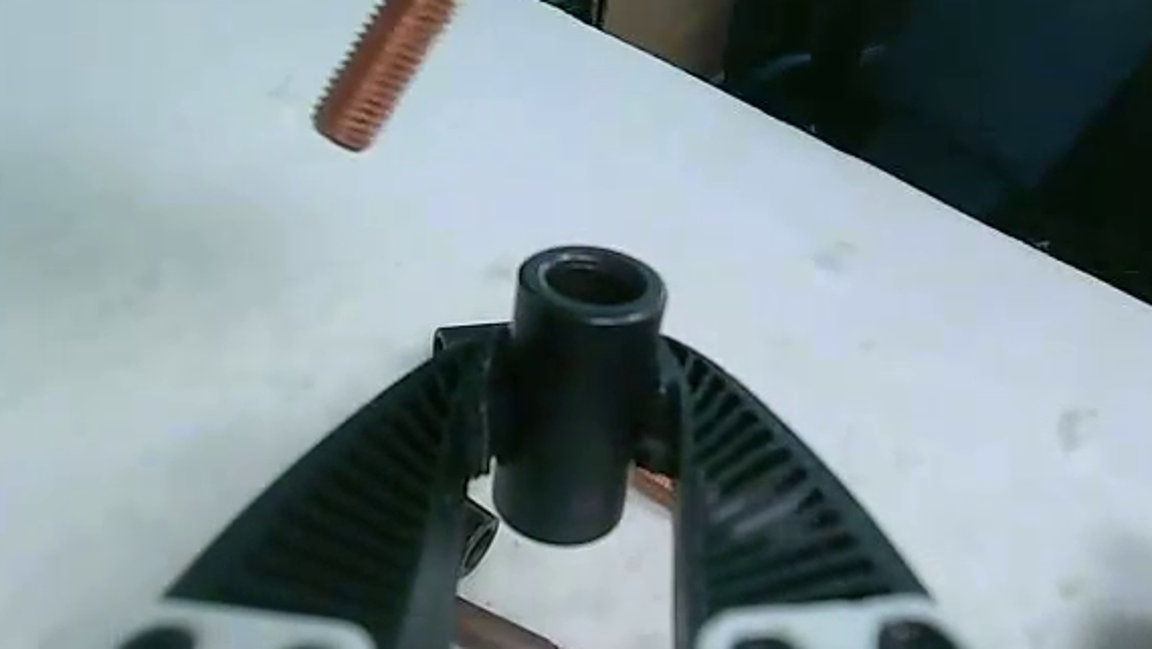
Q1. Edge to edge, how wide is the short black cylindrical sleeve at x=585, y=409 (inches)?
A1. around 0.9 inches

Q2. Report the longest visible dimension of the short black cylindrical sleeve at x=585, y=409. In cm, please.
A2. around 4.1 centimeters

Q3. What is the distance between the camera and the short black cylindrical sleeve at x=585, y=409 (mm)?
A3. around 119 millimeters

